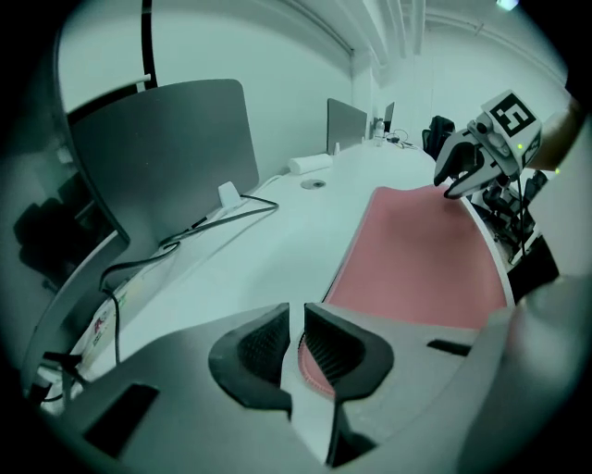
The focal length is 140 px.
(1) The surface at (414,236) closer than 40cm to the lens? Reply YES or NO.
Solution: YES
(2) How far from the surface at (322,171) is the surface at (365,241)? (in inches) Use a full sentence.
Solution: From the surface at (365,241) to the surface at (322,171) it is 12.6in.
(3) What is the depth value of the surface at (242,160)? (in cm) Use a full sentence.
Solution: The range from the camera to the surface at (242,160) is 26.9cm.
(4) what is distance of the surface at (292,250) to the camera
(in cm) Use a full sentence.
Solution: Measured from the camera, the surface at (292,250) is 20.0cm away.
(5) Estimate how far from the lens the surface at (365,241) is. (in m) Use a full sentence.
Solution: Measured from the camera, the surface at (365,241) is 0.197m away.
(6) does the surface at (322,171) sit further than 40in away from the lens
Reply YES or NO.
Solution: NO
